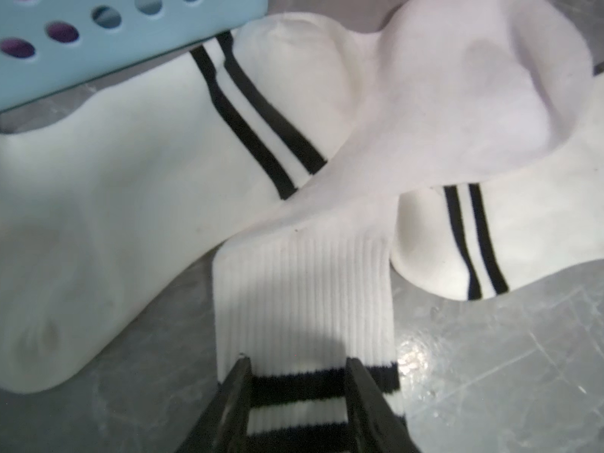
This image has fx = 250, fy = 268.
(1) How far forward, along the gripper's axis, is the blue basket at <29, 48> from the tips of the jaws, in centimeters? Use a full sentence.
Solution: To be level with the blue basket at <29, 48>, the gripper must still advance 5.2 centimeters.
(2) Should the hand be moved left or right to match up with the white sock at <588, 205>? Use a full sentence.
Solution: The white sock at <588, 205> is positioned to the gripper's right.
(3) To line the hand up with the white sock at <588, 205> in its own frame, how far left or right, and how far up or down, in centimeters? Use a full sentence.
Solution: In the tool frame, pointing the fingers straight at the white sock at <588, 205> calls for a shift of 12.6 centimeters to the right and 4.6 centimeters up.
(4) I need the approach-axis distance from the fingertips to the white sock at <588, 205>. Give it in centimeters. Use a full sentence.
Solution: The forward offset of the white sock at <588, 205> from the gripper's fingertips along the gripper's pointing direction is 4.2 centimeters.
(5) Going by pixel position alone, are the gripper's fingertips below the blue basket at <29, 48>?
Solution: Yes.
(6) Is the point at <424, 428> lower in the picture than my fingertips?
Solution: Yes.
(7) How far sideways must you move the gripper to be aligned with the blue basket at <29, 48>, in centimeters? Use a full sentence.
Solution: Lining my fingers up with the blue basket at <29, 48> takes a sideways move of 10.4 centimeters to the left.
